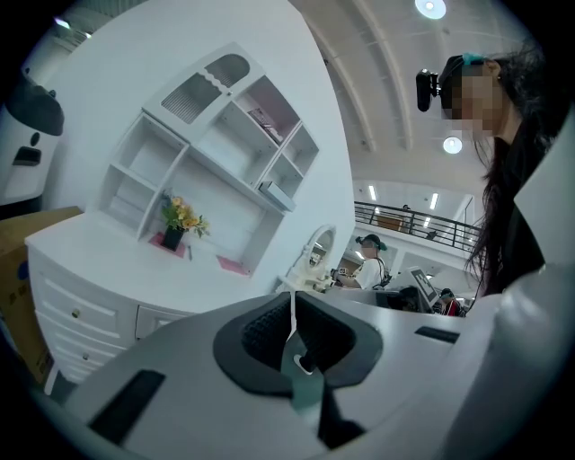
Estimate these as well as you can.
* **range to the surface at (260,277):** 1.32 m
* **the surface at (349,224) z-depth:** 2.39 m
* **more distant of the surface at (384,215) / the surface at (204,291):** the surface at (384,215)
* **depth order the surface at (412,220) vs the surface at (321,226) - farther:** the surface at (412,220)
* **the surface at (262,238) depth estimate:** 1.04 m
